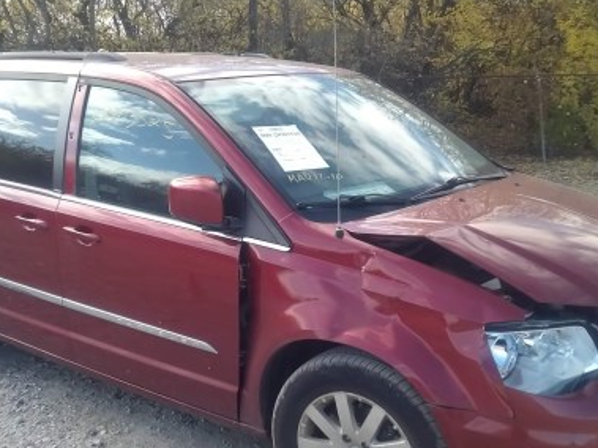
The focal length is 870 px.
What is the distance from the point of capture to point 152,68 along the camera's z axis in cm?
390

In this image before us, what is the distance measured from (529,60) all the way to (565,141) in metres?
1.39

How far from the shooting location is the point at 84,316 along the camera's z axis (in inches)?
152

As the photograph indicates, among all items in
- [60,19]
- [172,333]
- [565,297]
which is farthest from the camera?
[60,19]

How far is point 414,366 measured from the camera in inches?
112

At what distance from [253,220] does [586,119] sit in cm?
1108

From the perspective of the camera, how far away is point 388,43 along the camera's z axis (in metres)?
12.8

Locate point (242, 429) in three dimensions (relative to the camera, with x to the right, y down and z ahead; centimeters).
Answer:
(-23, 83, 346)

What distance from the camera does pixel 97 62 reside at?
13.3 ft

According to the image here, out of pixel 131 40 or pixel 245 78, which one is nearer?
pixel 245 78

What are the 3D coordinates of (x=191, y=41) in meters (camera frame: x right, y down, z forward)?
(-1.57, -2.65, 12.85)

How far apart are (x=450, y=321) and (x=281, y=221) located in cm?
77

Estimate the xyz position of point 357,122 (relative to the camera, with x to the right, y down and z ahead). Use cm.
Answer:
(26, -46, 397)

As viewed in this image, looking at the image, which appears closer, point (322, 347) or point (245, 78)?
point (322, 347)

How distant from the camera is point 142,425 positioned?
4.12 m

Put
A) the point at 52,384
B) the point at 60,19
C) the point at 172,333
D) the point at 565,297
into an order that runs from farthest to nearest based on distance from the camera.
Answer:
the point at 60,19 > the point at 52,384 > the point at 172,333 > the point at 565,297

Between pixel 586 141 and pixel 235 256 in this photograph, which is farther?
pixel 586 141

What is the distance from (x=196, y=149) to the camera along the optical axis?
3517 mm

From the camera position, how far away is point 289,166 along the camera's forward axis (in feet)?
11.3

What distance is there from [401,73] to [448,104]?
0.87 metres

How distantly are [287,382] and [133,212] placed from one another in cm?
102

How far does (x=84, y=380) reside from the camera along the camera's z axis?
15.2ft

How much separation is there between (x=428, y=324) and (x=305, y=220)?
0.65m
